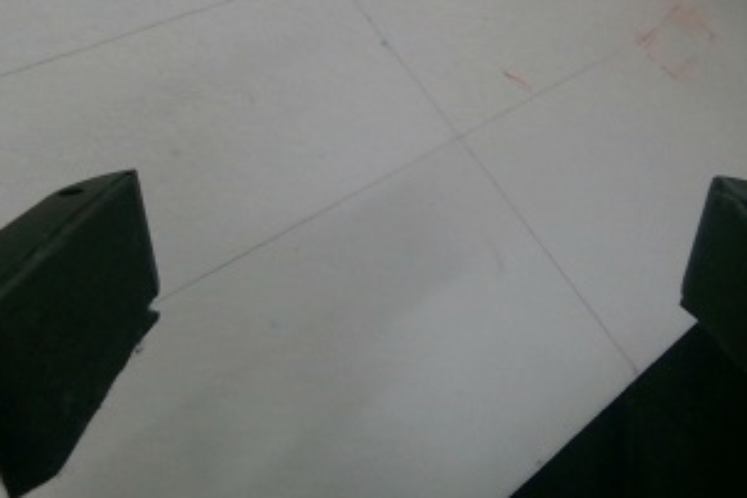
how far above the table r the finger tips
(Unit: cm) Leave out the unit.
7.2
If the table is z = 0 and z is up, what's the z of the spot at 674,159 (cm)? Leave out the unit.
0.0
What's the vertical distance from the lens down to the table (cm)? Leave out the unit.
16.7
